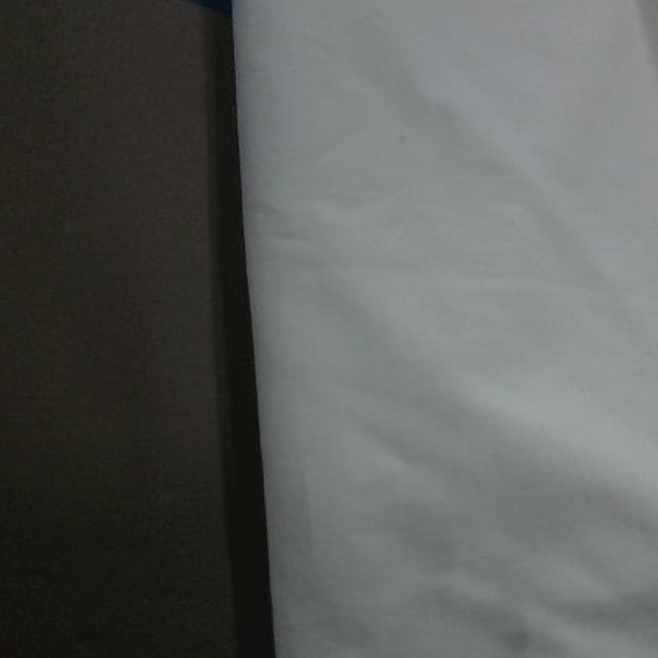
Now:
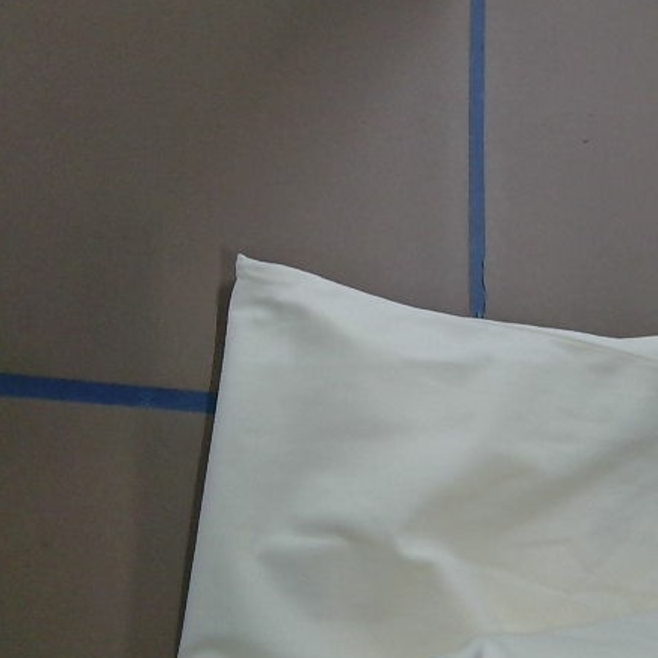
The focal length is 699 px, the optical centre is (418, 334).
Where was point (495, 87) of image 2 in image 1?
out of view
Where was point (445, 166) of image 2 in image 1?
out of view
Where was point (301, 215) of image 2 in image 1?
out of view
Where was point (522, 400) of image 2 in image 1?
out of view
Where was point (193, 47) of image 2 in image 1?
out of view
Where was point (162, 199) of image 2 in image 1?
out of view
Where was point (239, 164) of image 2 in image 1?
out of view
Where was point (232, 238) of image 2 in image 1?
out of view
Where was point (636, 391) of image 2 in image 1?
out of view
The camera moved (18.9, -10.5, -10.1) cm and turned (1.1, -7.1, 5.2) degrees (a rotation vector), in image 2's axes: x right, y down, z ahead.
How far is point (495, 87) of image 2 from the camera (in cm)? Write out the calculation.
Same point in image 1: out of view, so can't triangulate
Estimated depth ≈ 43.7 cm
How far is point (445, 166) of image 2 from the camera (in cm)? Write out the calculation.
Same point in image 1: out of view, so can't triangulate
Estimated depth ≈ 41.0 cm
